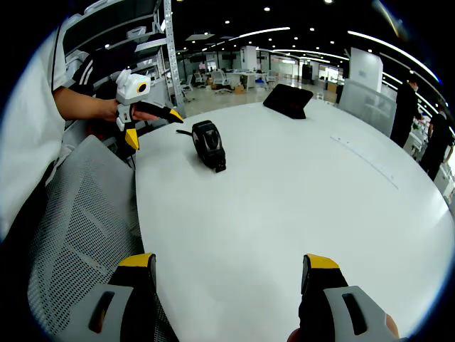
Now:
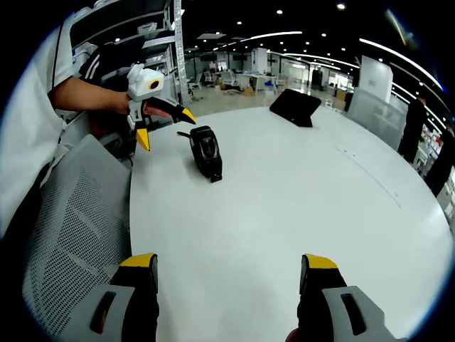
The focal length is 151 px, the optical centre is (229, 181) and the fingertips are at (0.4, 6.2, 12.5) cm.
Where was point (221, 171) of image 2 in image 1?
[225, 161]
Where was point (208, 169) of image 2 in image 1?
[212, 160]
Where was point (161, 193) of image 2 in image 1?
[165, 188]
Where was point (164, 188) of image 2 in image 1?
[168, 183]
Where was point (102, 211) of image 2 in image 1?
[108, 208]
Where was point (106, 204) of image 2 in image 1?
[112, 202]
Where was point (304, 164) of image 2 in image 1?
[302, 153]
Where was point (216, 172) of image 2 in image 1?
[220, 163]
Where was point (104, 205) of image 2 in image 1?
[110, 203]
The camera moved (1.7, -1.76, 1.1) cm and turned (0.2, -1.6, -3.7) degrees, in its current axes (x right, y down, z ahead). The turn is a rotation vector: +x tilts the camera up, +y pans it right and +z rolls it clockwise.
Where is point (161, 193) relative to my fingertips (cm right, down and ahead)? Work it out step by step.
Same point in image 1: (165, 188)
Lens distortion: too large to triangulate
Estimated depth ≈ 26.4 cm
Right of the camera ≈ -12.8 cm
Down from the camera ≈ 2.2 cm
From the fingertips = (right, down, depth) − fingertips = (-12.8, 2.2, 26.4) − (0.4, 6.2, 12.5) = (-13.2, -4.0, 13.9) cm
Between the fingers? no
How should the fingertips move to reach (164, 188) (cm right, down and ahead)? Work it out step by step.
Same point in image 1: (168, 183)
Lens distortion: small
Corrected for the turn = (168, 183) rotated by (-0.2, 1.6, 3.7) degrees = (173, 180)
Disparity in x = 173 − 164 = 9 px, too small to triangulate
Estimated depth ≈ 27.2 cm
Right of the camera ≈ -12.6 cm
Down from the camera ≈ 1.3 cm
From the fingertips = (right, down, depth) − fingertips = (-12.6, 1.3, 27.2) − (0.4, 6.2, 12.5) = (-13.0, -4.9, 14.7) cm
Between the fingers? no
